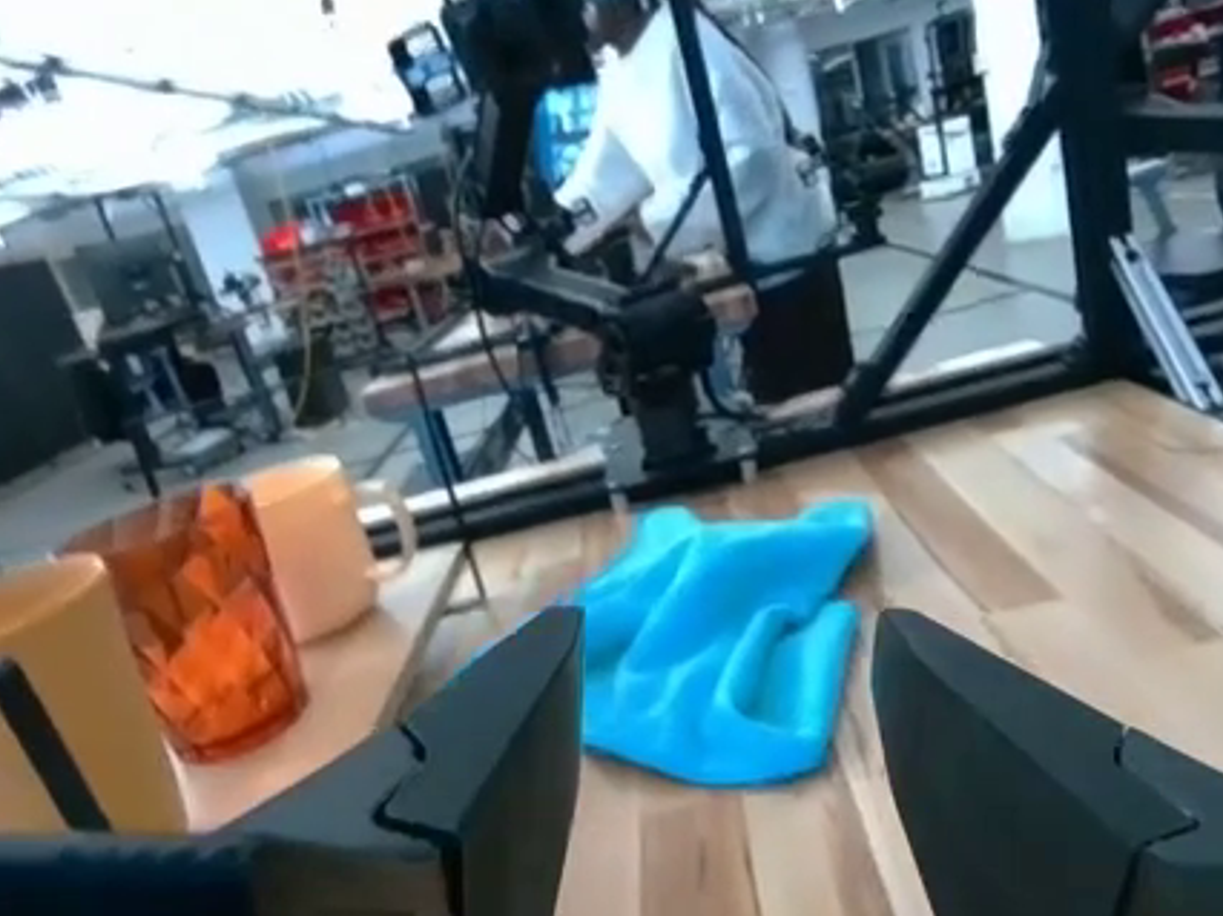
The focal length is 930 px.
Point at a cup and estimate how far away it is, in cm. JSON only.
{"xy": [179, 547], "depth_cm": 41.0}
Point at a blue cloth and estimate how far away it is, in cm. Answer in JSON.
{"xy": [722, 624], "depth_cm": 50.1}
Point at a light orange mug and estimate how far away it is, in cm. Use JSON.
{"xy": [325, 569], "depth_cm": 53.8}
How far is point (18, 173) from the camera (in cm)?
442.0
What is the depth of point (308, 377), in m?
4.750
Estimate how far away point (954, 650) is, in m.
0.092
